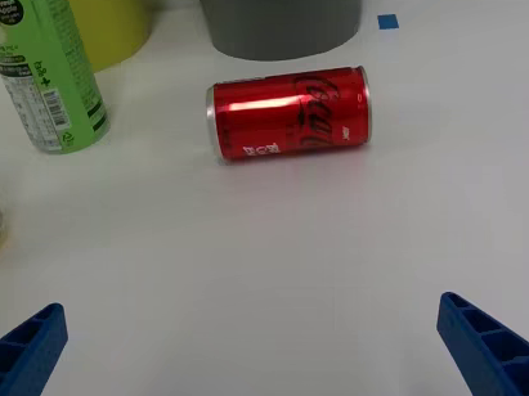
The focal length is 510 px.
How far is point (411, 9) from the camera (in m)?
0.534
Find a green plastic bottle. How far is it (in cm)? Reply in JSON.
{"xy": [27, 18], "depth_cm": 32.8}
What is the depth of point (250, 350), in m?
0.234
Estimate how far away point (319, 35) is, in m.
0.467
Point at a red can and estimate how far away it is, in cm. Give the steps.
Pixel: (287, 113)
Edges: (214, 123), (370, 105)
Size in the image = √((370 − 214)² + (123 − 105)²) = 157 px
True size ≈ 10.0 cm
Depth = focal length × true size ÷ size in the image = 510 × 10.0 ÷ 157 = 32.5 cm
